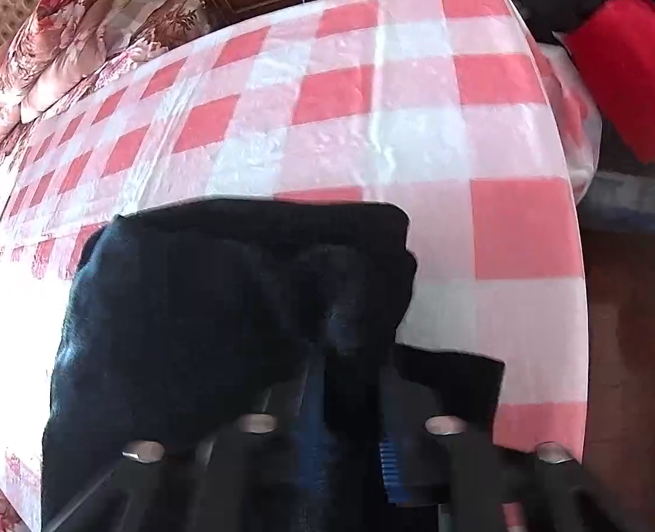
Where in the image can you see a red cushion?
(641, 76)

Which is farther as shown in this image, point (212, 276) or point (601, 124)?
point (601, 124)

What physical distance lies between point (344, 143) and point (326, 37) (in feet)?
0.438

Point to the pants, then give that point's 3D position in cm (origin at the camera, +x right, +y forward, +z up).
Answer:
(205, 300), at (-5.3, 15.2, -1.5)

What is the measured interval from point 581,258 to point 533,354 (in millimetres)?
51

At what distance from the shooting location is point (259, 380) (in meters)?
0.139

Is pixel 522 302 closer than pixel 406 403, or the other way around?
pixel 406 403

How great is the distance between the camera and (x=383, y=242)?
0.449 ft

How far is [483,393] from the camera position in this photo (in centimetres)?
12.0

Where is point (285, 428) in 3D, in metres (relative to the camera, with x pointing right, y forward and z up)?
(-0.010, 0.081, -0.039)

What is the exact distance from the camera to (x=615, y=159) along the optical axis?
408 millimetres

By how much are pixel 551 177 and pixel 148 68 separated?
1.555ft

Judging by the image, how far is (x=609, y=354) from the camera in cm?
56.9

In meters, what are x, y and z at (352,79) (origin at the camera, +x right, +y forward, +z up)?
(0.016, 0.230, 0.130)

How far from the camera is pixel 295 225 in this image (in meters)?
0.151

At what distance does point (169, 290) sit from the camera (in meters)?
0.157

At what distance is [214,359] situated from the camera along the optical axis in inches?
5.71

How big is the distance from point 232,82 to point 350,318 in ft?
0.847

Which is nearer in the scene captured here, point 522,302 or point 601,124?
point 522,302
